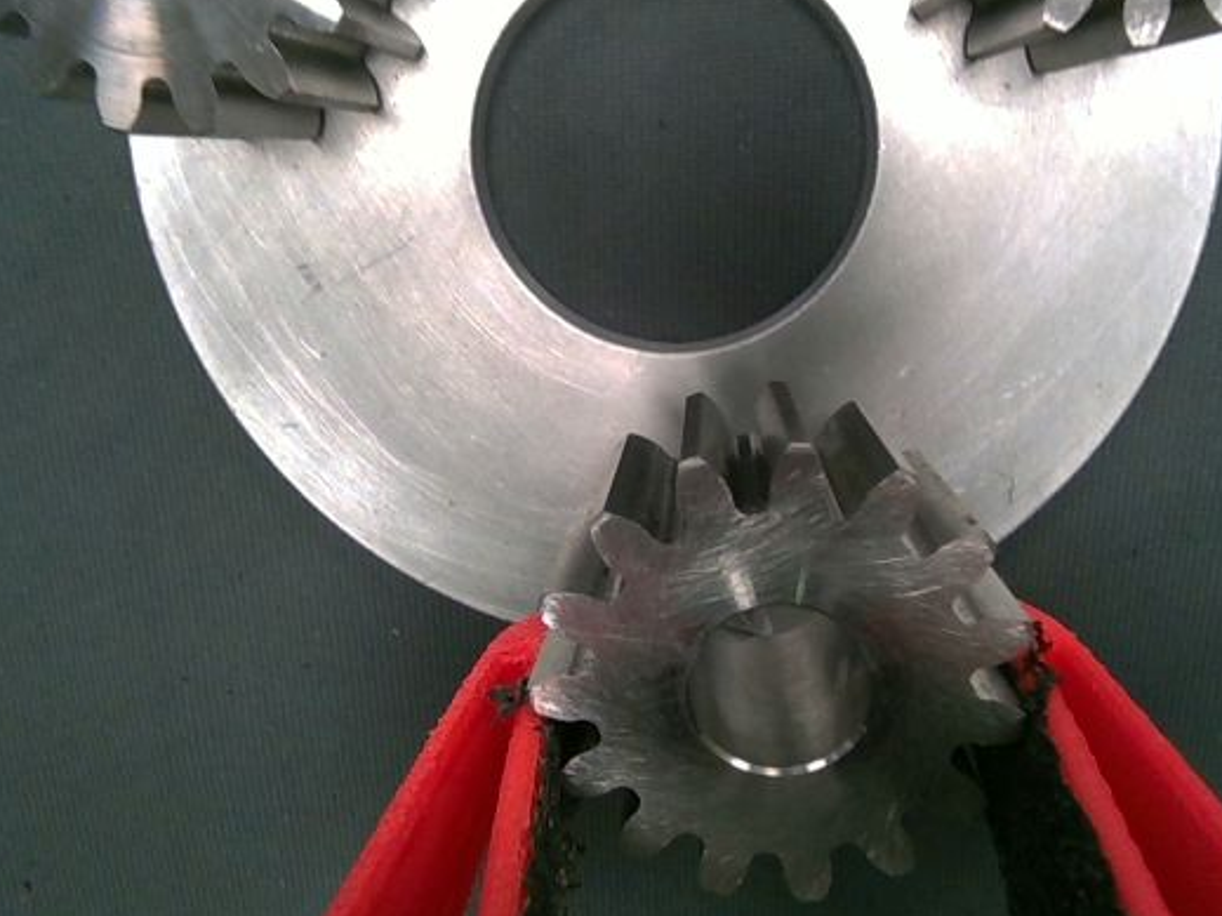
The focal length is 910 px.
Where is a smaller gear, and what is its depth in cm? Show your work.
Pixel: (785, 693)
Edge pixels: (693, 834), (890, 456)
Size in the image = sqrt((890 - 693)^2 + (834 - 456)^2) = 426 px
True size ≈ 3.7 cm
Depth = focal length * true size / size in the image = 910 * 3.7 / 426 = 7.9 cm
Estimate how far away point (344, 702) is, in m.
0.142
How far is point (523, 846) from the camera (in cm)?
6.3
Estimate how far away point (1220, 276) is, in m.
0.125
